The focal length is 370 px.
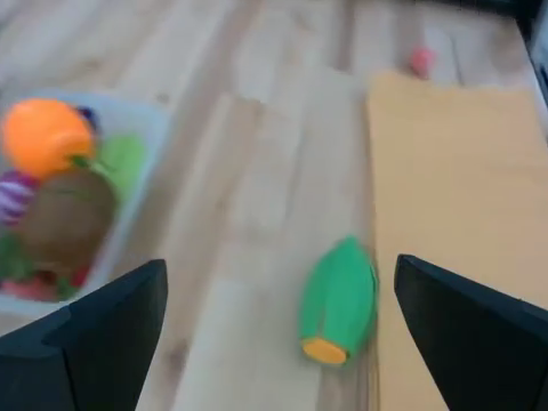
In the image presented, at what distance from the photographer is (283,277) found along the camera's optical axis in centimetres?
28.2

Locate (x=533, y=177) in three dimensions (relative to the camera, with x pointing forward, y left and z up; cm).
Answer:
(36.5, -24.4, 2.6)

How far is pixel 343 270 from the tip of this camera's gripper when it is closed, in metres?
0.146

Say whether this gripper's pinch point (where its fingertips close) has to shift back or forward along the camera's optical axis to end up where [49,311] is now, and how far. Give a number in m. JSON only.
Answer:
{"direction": "forward", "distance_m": 0.084}

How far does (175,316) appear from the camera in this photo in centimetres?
25.3

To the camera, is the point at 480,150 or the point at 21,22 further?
the point at 21,22

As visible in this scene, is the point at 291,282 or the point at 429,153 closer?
the point at 291,282

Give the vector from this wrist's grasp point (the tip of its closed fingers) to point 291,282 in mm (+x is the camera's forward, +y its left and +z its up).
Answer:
(171, -11, -38)

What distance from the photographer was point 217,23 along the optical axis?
465 millimetres

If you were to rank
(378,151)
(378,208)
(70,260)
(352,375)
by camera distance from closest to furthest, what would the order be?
(70,260) → (352,375) → (378,208) → (378,151)

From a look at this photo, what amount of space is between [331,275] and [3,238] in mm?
201

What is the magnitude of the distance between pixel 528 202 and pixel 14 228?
406 mm

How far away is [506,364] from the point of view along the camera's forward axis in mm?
70

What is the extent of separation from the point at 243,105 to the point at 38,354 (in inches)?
13.98

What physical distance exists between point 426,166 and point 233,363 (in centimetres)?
24.7

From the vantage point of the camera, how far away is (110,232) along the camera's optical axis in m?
0.211

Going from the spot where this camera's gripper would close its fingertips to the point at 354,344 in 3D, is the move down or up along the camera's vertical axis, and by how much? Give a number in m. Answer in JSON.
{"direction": "down", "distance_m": 0.063}

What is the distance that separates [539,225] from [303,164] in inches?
8.25

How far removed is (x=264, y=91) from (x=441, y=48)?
26.3 centimetres

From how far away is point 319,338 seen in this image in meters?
0.220

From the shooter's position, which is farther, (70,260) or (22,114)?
(22,114)

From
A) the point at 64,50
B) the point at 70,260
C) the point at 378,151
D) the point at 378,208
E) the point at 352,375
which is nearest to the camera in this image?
the point at 70,260

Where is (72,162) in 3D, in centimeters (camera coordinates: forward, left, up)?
(22.5, 12.8, 2.7)

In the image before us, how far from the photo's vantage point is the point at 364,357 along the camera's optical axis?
0.257 meters

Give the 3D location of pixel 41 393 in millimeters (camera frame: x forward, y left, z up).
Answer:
(50, 34, -27)

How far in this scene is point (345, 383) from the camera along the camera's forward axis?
0.246 metres

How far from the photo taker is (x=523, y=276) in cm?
30.3
